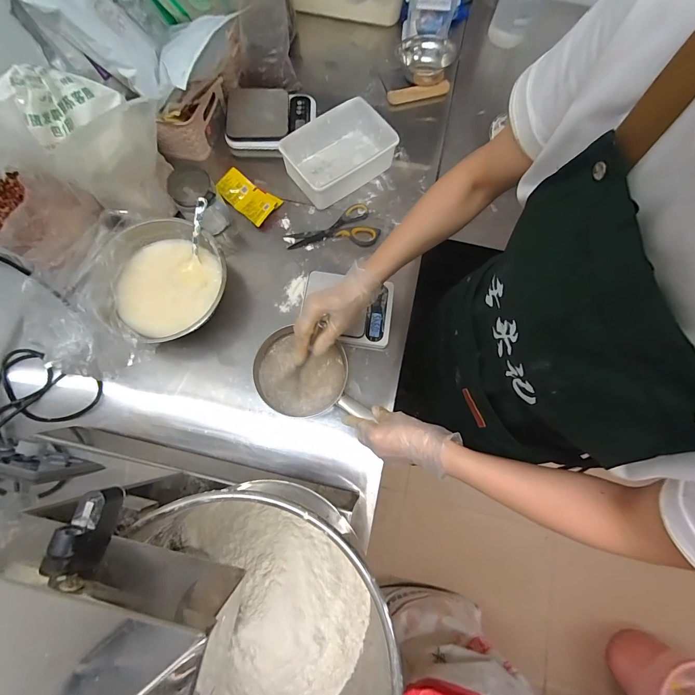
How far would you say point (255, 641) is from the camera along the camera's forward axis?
13.60 inches

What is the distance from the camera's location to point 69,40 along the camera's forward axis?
20.69 inches

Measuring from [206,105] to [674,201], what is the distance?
79.6 cm

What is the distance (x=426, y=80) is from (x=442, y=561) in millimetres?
1495

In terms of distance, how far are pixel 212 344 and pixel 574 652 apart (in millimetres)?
1728

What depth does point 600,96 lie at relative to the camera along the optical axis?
243 mm

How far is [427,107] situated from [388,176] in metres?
0.276

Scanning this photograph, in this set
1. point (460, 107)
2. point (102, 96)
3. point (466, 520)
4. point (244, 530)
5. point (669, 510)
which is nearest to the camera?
point (669, 510)

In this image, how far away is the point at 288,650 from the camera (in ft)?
1.159

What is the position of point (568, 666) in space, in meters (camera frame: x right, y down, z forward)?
(0.804, 1.161, 1.210)

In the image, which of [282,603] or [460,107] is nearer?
[282,603]

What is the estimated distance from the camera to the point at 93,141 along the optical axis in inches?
21.17

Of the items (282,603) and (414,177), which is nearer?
(282,603)

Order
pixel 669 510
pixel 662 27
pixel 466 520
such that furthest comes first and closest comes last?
pixel 466 520
pixel 669 510
pixel 662 27

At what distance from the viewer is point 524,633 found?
4.018ft

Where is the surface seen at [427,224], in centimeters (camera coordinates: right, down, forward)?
(11.0, -17.1, 46.1)

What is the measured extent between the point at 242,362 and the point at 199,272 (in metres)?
0.192

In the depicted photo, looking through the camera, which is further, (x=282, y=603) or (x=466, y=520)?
(x=466, y=520)

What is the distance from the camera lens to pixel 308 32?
853 millimetres

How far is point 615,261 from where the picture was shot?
24.3 cm

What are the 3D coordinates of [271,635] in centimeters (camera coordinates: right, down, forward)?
(-7.9, 30.1, 34.7)

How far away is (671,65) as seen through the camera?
20.3cm

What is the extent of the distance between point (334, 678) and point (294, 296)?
1.878ft
